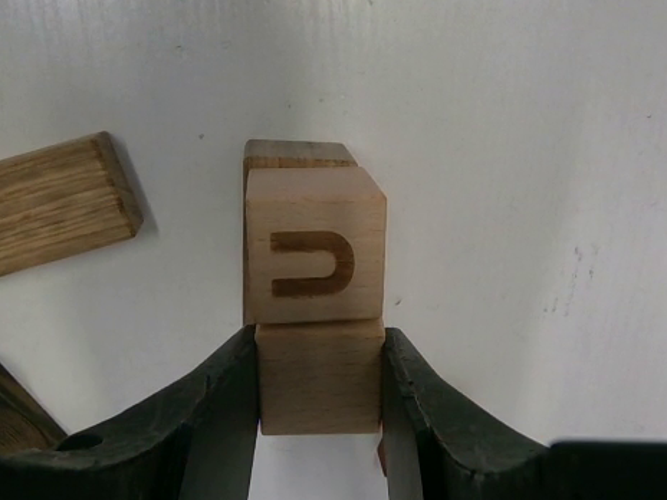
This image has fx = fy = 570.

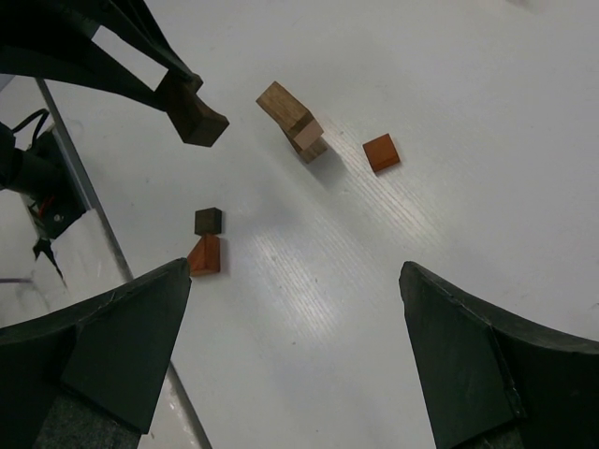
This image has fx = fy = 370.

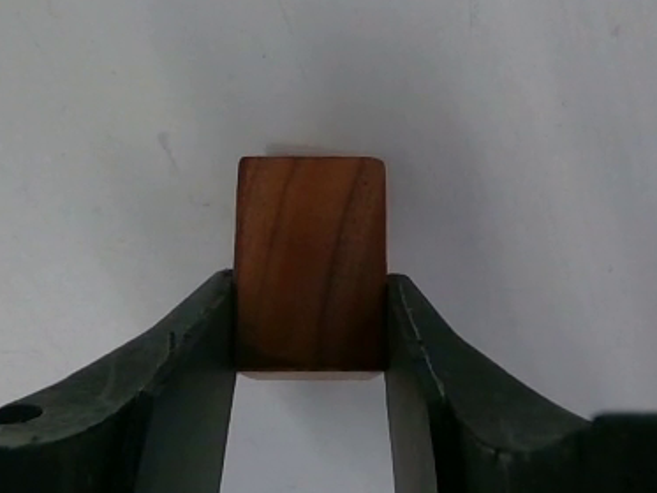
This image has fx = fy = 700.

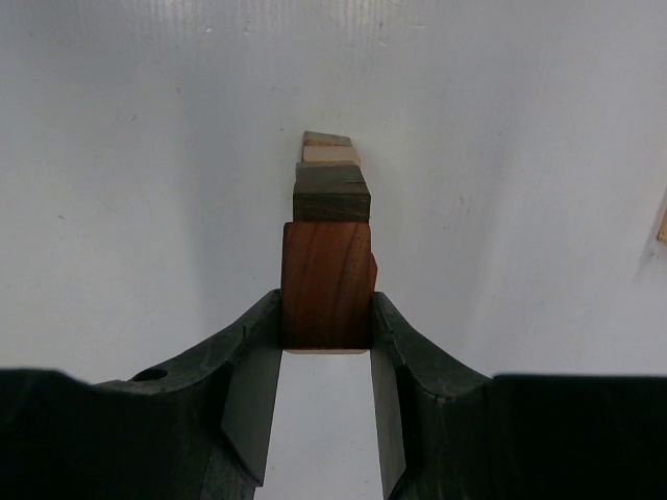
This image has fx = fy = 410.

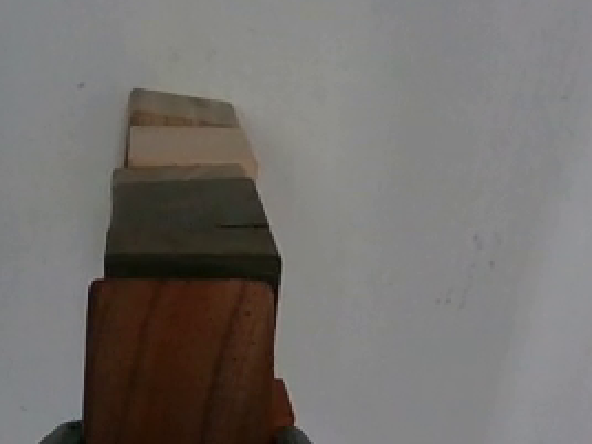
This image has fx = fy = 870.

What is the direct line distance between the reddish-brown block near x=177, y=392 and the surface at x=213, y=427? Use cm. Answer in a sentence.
The straight-line distance between the reddish-brown block near x=177, y=392 and the surface at x=213, y=427 is 0.8cm.
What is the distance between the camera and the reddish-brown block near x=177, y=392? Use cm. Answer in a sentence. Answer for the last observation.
The z-distance from the camera to the reddish-brown block near x=177, y=392 is 13.3cm.
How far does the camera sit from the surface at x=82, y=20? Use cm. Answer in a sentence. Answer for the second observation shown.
Seen from the camera, the surface at x=82, y=20 lies at a depth of 26.7cm.
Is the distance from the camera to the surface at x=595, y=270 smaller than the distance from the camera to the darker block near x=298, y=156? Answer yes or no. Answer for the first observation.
no
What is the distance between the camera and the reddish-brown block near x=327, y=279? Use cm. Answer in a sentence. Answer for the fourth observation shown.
From the lens, the reddish-brown block near x=327, y=279 is about 13.6cm away.
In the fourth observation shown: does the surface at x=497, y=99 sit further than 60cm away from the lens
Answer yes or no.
no
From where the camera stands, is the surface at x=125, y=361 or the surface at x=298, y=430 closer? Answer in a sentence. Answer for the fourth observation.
In the comparison between the surface at x=125, y=361 and the surface at x=298, y=430, the closer to the camera is the surface at x=125, y=361.
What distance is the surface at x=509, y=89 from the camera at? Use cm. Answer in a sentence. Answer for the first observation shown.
In camera coordinates, the surface at x=509, y=89 has a depth of 17.4cm.
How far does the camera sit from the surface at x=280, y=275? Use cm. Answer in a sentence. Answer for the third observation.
The distance between the camera and the surface at x=280, y=275 comes out to 13.4cm.
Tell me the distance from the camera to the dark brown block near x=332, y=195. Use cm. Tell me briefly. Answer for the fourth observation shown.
The dark brown block near x=332, y=195 sits 15.8cm from the camera.
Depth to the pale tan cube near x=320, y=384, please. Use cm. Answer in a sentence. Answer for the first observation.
Measured from the camera, the pale tan cube near x=320, y=384 is 13.1cm away.
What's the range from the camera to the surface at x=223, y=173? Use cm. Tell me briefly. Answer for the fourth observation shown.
The surface at x=223, y=173 sits 26.8cm from the camera.
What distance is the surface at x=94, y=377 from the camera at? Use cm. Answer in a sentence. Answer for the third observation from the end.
The distance between the camera and the surface at x=94, y=377 comes out to 9.1cm.
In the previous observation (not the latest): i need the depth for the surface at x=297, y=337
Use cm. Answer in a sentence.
The distance from the camera to the surface at x=297, y=337 is 13.4cm.
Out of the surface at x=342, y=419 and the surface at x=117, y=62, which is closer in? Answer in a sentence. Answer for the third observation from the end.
Of the surface at x=342, y=419 and the surface at x=117, y=62, the one in front from the camera's view is the surface at x=117, y=62.
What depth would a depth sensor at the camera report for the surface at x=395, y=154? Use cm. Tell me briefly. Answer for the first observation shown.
The surface at x=395, y=154 appears at a camera distance of 17.8cm.
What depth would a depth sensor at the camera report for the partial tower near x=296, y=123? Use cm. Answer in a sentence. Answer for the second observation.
The distance between the camera and the partial tower near x=296, y=123 comes out to 35.6cm.
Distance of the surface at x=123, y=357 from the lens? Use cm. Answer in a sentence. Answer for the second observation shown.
In camera coordinates, the surface at x=123, y=357 has a depth of 9.7cm.
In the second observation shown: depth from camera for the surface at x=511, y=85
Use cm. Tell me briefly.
From the lens, the surface at x=511, y=85 is about 36.3cm away.
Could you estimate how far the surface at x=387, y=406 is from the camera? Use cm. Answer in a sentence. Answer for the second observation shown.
From where the picture was taken, the surface at x=387, y=406 is about 33.1cm away.
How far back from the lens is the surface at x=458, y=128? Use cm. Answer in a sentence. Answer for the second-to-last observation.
In camera coordinates, the surface at x=458, y=128 has a depth of 26.6cm.
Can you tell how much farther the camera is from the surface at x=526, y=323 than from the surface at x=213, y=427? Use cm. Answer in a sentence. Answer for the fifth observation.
The depth offset of the surface at x=526, y=323 relative to the surface at x=213, y=427 is 16.9cm.
